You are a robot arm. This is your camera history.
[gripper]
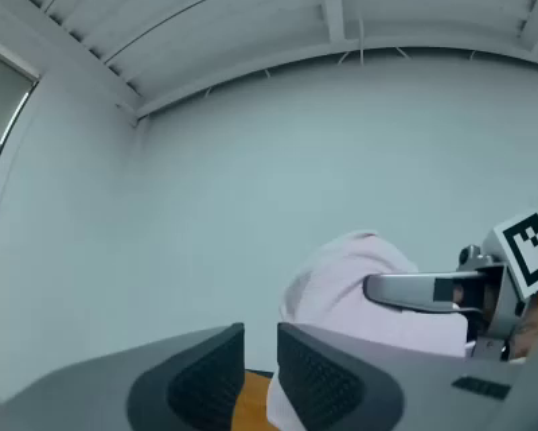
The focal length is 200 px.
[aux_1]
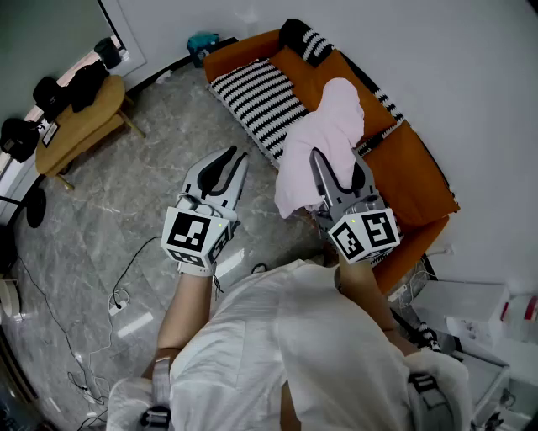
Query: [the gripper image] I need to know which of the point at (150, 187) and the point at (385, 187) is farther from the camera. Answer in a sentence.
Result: Of the point at (150, 187) and the point at (385, 187), the more remote from the camera is the point at (150, 187).
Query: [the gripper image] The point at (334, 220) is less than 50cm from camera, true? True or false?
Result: false
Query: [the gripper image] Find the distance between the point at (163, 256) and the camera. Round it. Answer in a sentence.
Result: Seen from the camera, the point at (163, 256) lies at a depth of 131cm.
